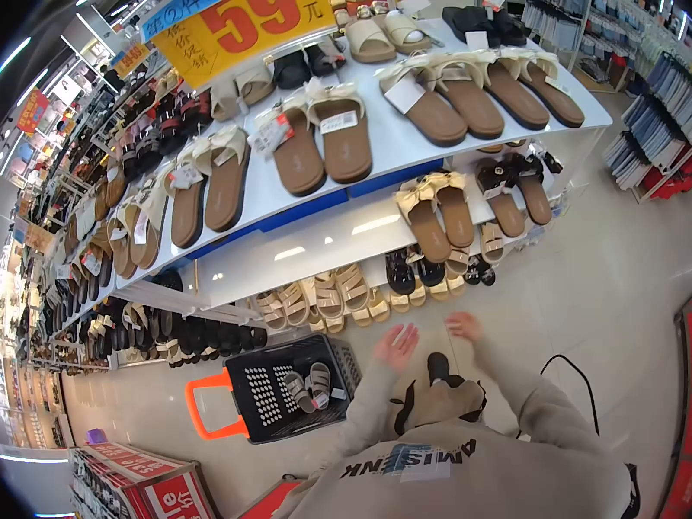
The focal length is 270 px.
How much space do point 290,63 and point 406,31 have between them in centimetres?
26.5

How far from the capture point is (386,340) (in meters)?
0.527

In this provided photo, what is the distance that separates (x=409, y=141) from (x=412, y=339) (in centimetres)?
40.5

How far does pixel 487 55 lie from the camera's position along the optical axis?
0.320 meters

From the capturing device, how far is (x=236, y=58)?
14.50 inches

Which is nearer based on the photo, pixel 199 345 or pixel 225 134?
pixel 225 134

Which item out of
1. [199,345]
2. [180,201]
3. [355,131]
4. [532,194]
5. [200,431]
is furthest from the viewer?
[199,345]

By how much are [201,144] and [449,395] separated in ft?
2.380

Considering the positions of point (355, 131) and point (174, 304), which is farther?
point (174, 304)

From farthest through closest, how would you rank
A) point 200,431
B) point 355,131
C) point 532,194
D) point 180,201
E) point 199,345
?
point 199,345
point 200,431
point 532,194
point 180,201
point 355,131

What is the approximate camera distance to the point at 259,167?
441 millimetres

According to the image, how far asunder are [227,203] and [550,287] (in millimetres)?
1662

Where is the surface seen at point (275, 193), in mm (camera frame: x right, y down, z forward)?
(-115, -106, 413)

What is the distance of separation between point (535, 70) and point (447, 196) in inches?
16.20

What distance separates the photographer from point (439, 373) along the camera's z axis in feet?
4.210

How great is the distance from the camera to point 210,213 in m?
0.397

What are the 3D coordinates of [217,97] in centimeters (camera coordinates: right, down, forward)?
(-31.3, -38.2, 49.6)

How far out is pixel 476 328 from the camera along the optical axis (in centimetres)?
53.8

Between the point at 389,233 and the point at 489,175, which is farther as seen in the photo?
the point at 389,233

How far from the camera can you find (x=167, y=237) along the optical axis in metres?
0.465

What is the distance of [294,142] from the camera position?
1.329 feet

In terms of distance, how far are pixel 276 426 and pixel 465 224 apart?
1.121 meters

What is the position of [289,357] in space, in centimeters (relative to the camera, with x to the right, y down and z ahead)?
(-32.9, 56.0, 144.2)
